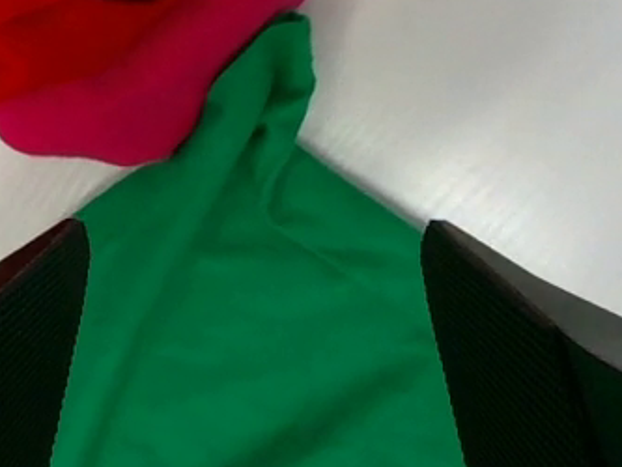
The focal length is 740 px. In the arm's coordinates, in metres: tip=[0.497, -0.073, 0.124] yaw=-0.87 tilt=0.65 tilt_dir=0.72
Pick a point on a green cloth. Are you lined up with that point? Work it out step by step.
Green cloth: pixel (256, 445)
Spot straight below the gripper: (257, 147)
Offset right in the image ≈ 0.000 m
Offset up in the image ≈ -0.120 m
Image right, in the arm's axes = (cos(yaw), sin(yaw)) = (cos(-0.87), sin(-0.87)) = (0.645, -0.764)
Image up, in the arm's axes = (-sin(yaw), cos(yaw)) = (0.764, 0.645)
Move = offset right × image right + offset up × image up = 0.000 × (0.645, -0.764) + (-0.120) × (0.764, 0.645) = (-0.092, -0.077) m
New position = tip + move = (0.497, -0.073) + (-0.092, -0.077) = (0.405, -0.150) m
Length of the move = √((-0.092)² + (-0.077)²) = 0.120 m
Lined up (within 0.02 m)? 0.120 ≥ 0.02, so no
